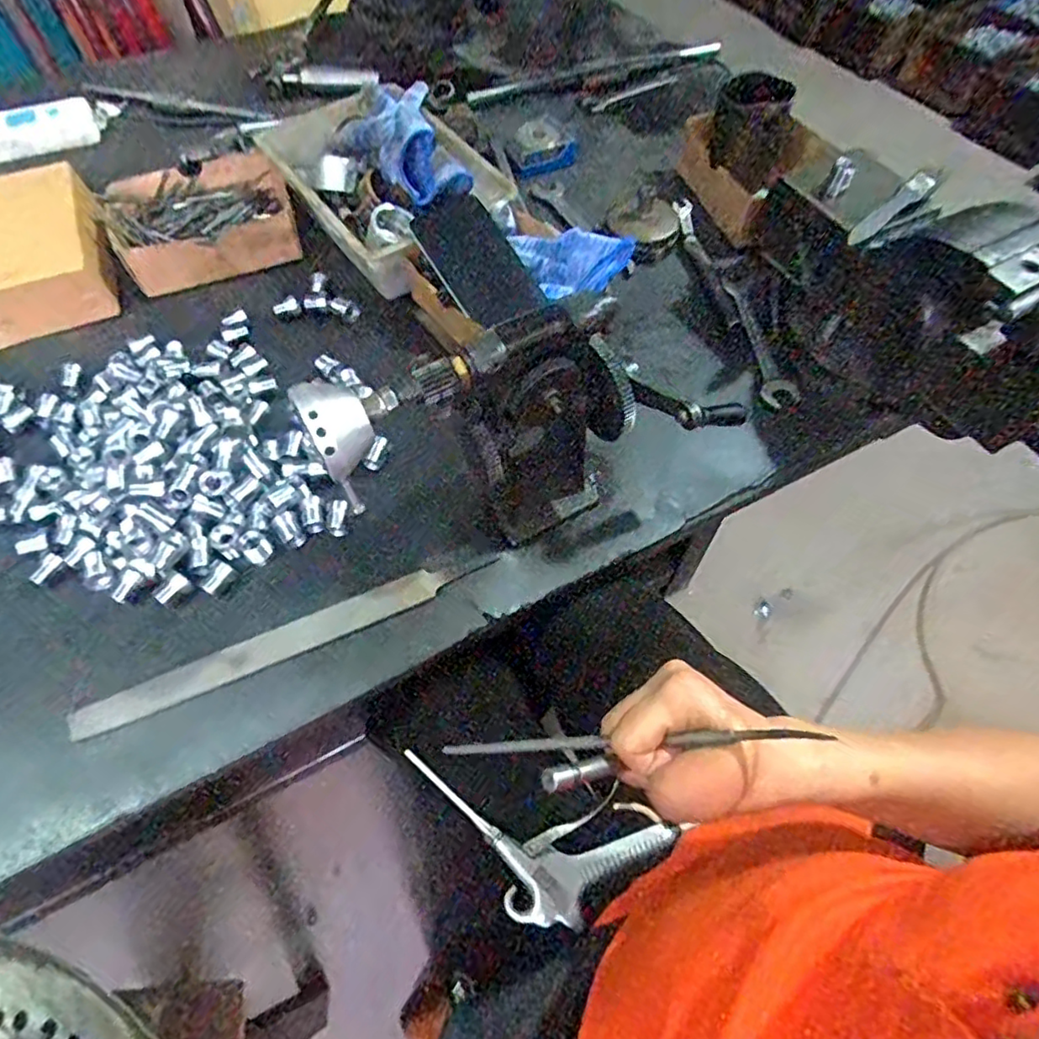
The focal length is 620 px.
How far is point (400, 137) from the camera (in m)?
0.593
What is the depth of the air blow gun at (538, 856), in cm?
43.5
